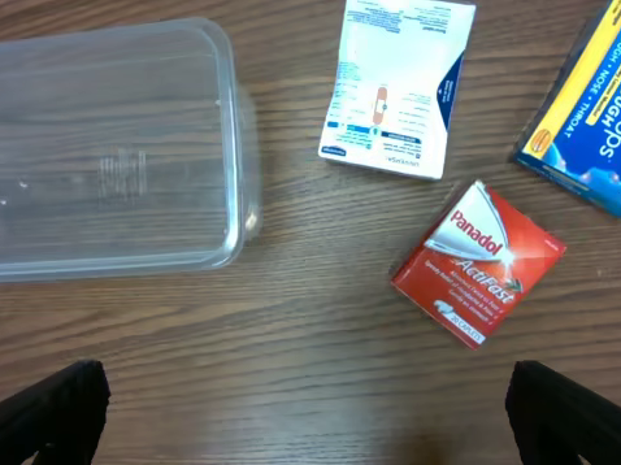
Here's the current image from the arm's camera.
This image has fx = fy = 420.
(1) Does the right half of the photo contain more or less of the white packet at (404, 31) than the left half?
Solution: more
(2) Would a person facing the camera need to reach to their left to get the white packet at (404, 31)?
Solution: yes
